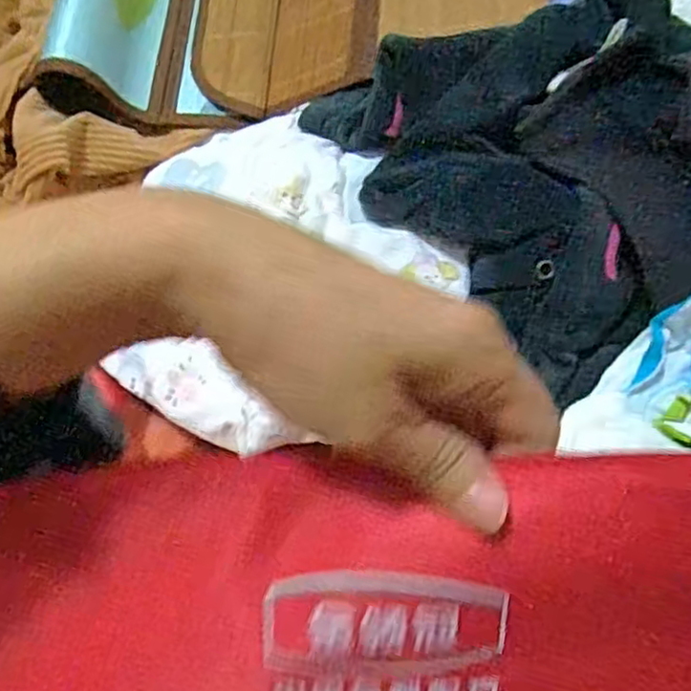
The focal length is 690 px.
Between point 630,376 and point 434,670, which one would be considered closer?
point 434,670

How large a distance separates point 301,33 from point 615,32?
245mm

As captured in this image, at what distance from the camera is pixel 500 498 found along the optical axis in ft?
0.664

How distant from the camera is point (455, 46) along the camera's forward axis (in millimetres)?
487

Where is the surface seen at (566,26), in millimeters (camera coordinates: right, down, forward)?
(141, -208, 477)

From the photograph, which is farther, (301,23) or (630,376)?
(301,23)

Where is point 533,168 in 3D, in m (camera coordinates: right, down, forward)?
(0.122, -0.117, 0.479)

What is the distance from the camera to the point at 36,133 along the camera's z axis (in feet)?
1.686

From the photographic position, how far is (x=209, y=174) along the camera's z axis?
53.5 centimetres

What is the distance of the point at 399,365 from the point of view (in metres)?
0.185

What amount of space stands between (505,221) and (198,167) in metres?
0.237

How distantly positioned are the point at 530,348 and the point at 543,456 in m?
0.275

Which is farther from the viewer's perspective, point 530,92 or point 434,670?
point 530,92

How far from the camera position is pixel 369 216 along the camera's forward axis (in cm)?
50.0

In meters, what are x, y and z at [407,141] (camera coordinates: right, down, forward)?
(0.041, -0.143, 0.499)

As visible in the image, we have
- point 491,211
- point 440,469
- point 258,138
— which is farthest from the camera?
point 258,138

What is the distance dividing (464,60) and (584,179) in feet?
0.376

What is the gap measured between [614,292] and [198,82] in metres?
0.364

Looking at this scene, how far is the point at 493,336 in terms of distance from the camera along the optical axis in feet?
0.633

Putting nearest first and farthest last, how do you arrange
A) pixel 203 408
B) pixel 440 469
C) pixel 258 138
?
pixel 440 469 < pixel 203 408 < pixel 258 138

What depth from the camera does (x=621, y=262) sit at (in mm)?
476

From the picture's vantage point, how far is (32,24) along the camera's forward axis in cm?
56.3

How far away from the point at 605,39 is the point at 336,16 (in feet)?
0.723
